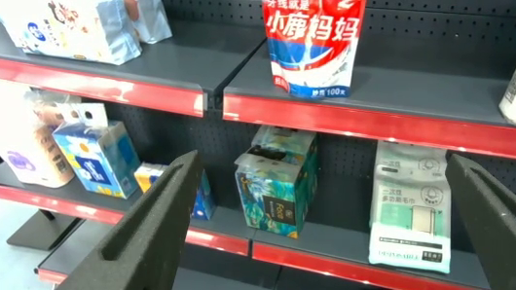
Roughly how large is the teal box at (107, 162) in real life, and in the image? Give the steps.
Physical size ≈ 19.1 cm
Edges: (84, 123), (128, 197)
Size in pixels = √((128 - 84)² + (197 - 123)²) = 86 px
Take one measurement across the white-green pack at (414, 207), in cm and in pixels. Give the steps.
Physical size ≈ 16.8 cm
Edges: (372, 204), (450, 210)
Size in pixels = √((450 - 372)² + (210 - 204)²) = 78 px
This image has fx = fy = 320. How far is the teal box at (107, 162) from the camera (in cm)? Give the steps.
Distance = focal length × physical size / size in pixels = 320 × 19.1 / 86 = 71.1 cm
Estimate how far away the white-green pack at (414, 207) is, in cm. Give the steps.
Distance = focal length × physical size / size in pixels = 320 × 16.8 / 78 = 68.9 cm
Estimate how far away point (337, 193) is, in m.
0.831
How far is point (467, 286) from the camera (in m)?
0.663
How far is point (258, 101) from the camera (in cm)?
47.4
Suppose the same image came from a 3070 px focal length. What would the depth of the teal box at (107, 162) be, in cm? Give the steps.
Distance = focal length × physical size / size in pixels = 3070 × 19.1 / 86 = 681.8 cm
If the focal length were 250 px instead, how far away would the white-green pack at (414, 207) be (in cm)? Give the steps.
Distance = focal length × physical size / size in pixels = 250 × 16.8 / 78 = 53.8 cm
